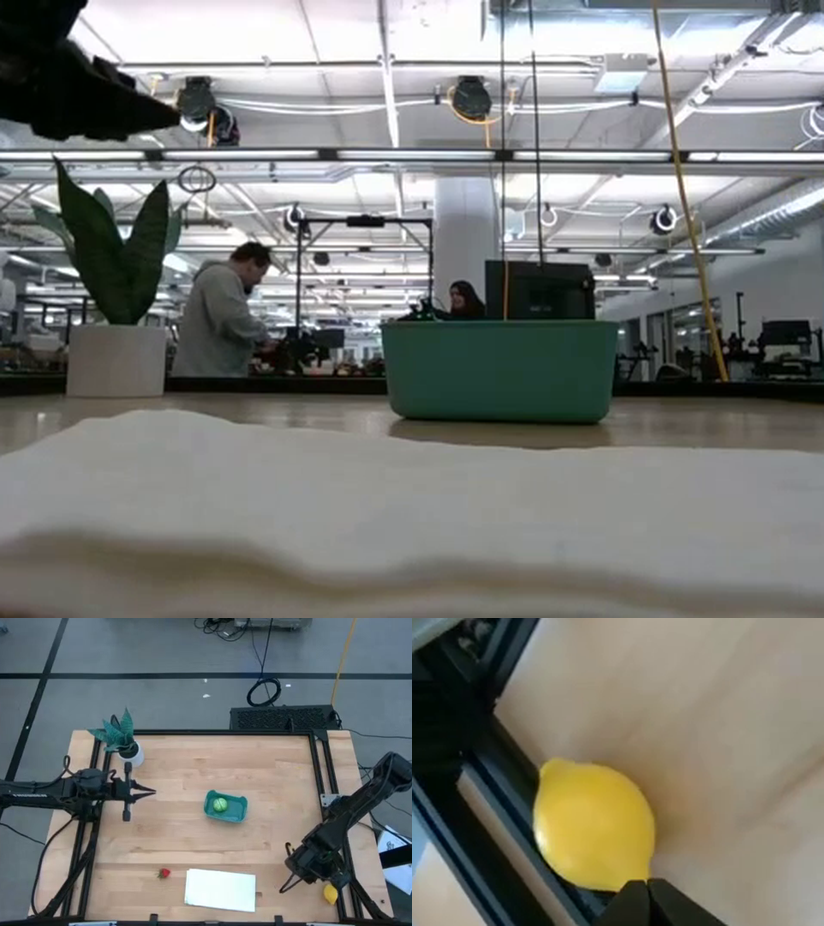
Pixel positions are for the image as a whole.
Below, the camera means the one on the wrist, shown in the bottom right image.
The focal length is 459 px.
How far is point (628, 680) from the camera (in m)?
0.177
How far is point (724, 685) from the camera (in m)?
0.154
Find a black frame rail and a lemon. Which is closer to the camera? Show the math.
Black frame rail: pixel (500, 804), depth ≈ 21.4 cm
Lemon: pixel (595, 828), depth ≈ 16.5 cm
Depths: 16.5 < 21.4
Closer to the camera: lemon
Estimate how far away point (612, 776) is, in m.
0.172
